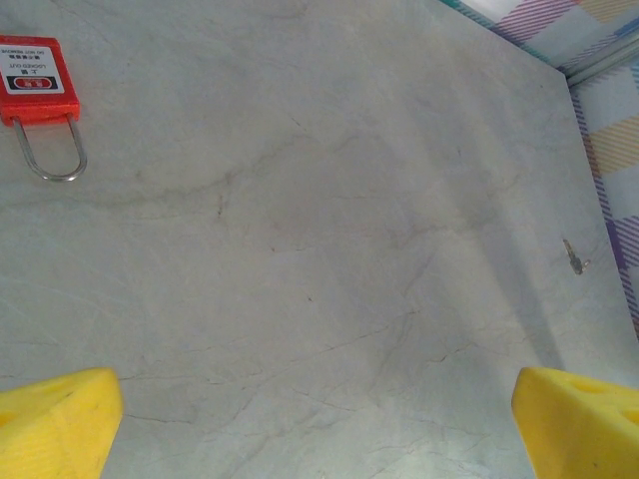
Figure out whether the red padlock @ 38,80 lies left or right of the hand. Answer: left
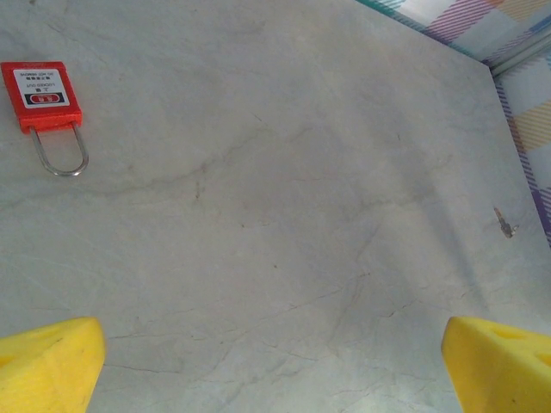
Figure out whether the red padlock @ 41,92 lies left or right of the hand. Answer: left
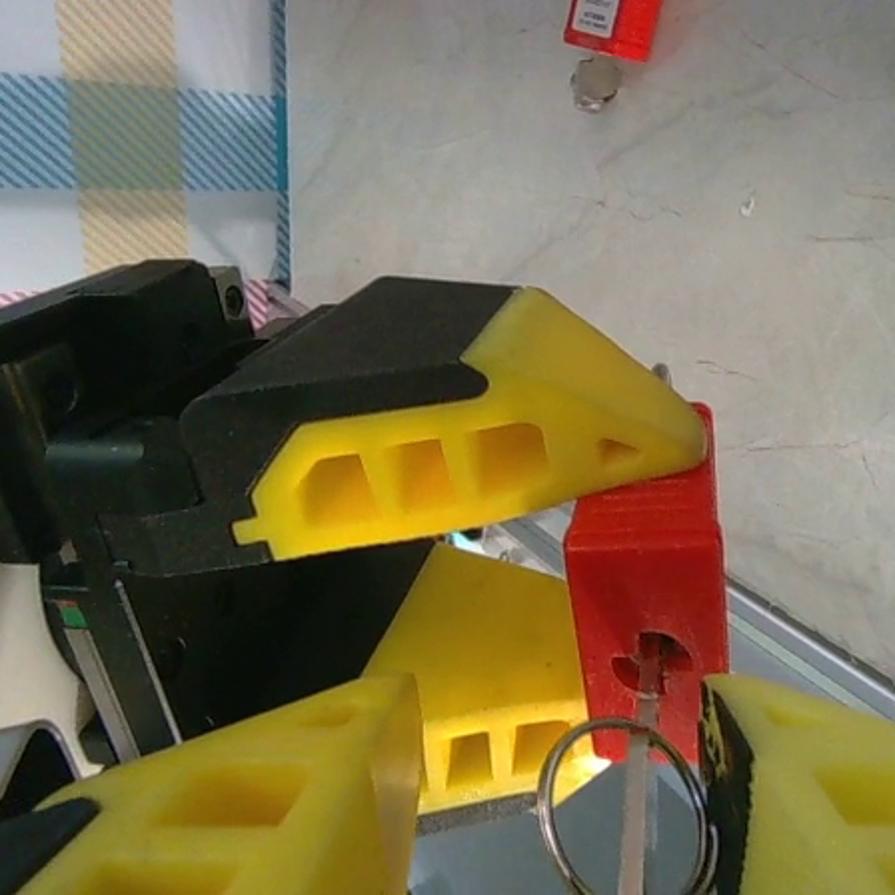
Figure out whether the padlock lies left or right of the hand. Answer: right
